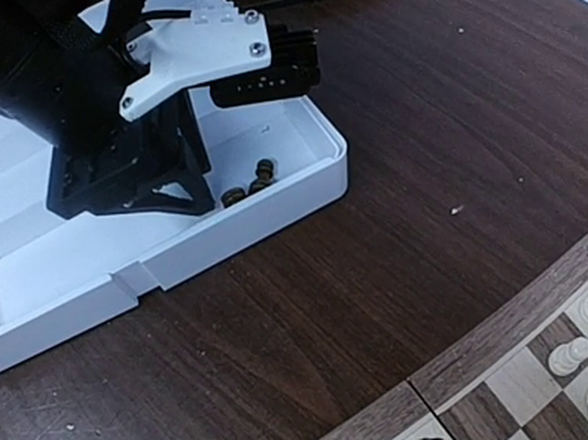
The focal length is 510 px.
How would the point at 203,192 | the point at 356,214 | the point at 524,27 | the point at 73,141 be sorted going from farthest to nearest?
the point at 524,27 > the point at 356,214 > the point at 203,192 > the point at 73,141

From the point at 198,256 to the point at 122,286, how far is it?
4.6 centimetres

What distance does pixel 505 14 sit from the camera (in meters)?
0.395

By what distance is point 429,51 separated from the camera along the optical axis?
0.378 metres

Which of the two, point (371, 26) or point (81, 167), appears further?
point (371, 26)

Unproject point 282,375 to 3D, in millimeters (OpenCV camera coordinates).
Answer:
(-7, 84, 266)

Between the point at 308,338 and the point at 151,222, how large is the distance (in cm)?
12.7

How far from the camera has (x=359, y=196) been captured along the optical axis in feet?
1.039

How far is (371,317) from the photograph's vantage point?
0.907 feet

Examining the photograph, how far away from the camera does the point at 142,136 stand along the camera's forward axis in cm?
22.0

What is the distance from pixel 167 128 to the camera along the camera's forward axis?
239 mm

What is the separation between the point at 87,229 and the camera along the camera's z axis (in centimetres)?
32.3

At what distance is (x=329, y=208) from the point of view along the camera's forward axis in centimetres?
31.5

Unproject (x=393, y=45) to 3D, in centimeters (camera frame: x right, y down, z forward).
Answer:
(8.0, -14.1, 38.6)

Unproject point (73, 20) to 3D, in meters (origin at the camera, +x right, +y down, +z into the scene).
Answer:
(-0.090, -0.080, 0.180)

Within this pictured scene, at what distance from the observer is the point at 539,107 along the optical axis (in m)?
0.338

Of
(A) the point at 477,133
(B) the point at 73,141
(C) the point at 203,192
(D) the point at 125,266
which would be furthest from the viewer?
(A) the point at 477,133

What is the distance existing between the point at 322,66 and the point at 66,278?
24.5 cm

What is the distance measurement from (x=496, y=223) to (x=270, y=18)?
26.3 centimetres

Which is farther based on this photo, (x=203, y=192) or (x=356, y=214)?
(x=356, y=214)

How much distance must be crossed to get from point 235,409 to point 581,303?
0.633 ft

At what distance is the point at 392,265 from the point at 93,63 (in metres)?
0.195

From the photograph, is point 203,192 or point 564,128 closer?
point 203,192
